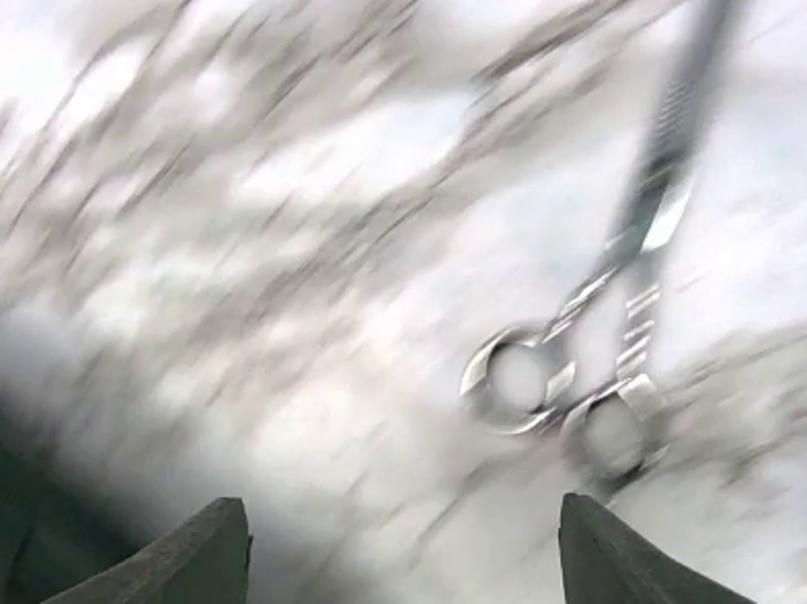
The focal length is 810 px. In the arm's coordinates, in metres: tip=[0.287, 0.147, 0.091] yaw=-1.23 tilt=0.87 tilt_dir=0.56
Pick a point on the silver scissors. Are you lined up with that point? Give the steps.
Silver scissors: at (664, 175)
Where the gripper would land if lowered vertically: (483, 474)
Offset right in the image ≈ 0.048 m
Offset up in the image ≈ 0.078 m
Image right, in the arm's axes = (cos(yaw), sin(yaw)) = (cos(-1.23), sin(-1.23)) = (0.334, -0.942)
Image up, in the arm's axes = (-sin(yaw), cos(yaw)) = (0.942, 0.334)
Move = offset right × image right + offset up × image up = 0.048 × (0.334, -0.942) + 0.078 × (0.942, 0.334) = (0.090, -0.019) m
New position = tip + move = (0.287, 0.147) + (0.090, -0.019) = (0.377, 0.128) m
Distance to move = √(0.090² + (-0.019)²) = 0.092 m
Lined up (within 0.02 m)? 0.092 ≥ 0.02, so no
